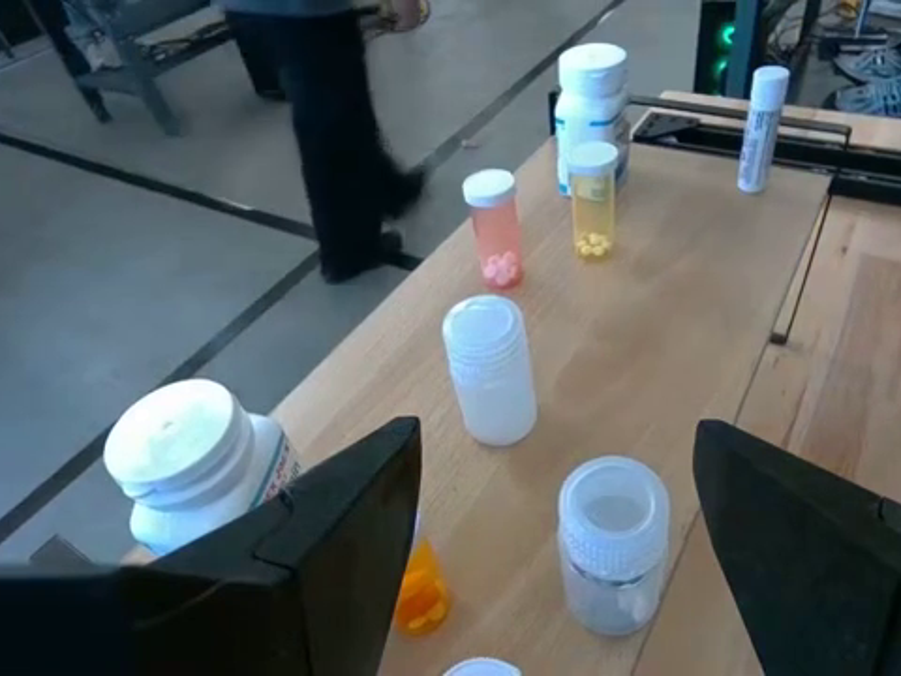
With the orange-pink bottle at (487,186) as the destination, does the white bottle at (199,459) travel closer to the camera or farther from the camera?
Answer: farther
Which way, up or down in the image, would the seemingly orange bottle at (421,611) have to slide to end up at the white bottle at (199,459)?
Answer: up
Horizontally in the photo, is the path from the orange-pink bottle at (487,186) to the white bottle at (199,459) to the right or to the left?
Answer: left
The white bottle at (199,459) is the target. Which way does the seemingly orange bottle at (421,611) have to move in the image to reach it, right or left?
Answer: left
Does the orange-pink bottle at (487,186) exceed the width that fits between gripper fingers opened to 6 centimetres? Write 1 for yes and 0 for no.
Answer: 0
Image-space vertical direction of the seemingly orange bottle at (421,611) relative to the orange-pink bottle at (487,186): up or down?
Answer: down
